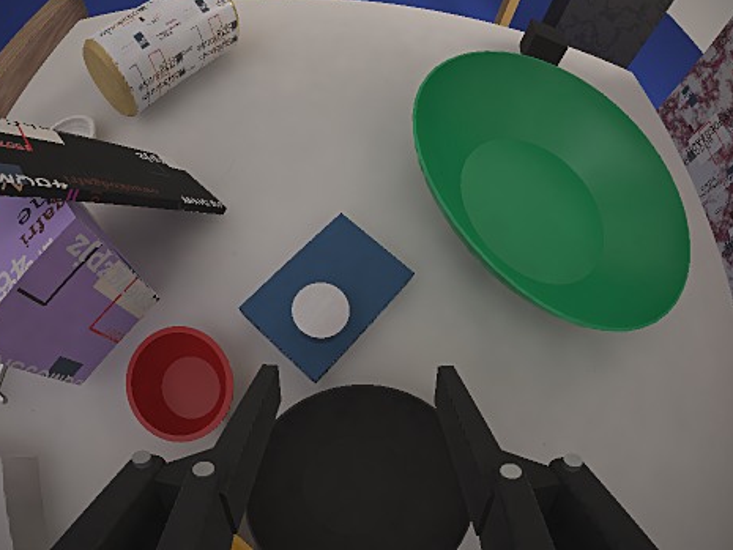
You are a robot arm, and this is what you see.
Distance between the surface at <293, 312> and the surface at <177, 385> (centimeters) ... 7.4
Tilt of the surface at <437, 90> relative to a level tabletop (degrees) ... 59
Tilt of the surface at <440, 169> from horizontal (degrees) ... 45
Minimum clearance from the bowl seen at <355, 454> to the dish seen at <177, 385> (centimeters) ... 2.0
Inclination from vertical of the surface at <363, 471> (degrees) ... 90
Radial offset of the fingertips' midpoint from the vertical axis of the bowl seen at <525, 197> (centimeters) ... 18.5
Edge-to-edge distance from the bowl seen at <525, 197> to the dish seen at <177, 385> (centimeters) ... 11.9
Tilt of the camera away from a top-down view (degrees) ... 23
